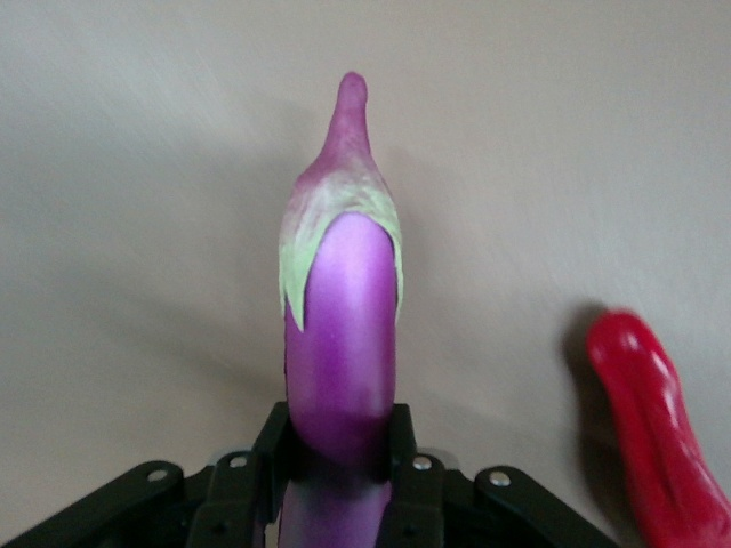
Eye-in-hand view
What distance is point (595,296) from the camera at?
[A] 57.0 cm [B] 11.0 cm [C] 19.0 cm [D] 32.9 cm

[C] 19.0 cm

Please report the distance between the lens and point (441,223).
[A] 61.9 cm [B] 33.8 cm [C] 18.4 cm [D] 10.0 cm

[C] 18.4 cm

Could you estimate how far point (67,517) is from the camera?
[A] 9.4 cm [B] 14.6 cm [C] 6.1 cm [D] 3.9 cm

[A] 9.4 cm

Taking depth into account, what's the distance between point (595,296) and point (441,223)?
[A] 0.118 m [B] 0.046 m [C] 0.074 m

[C] 0.074 m

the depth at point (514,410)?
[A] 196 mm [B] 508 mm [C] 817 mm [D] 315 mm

[A] 196 mm

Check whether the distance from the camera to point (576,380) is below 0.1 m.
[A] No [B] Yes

[A] No

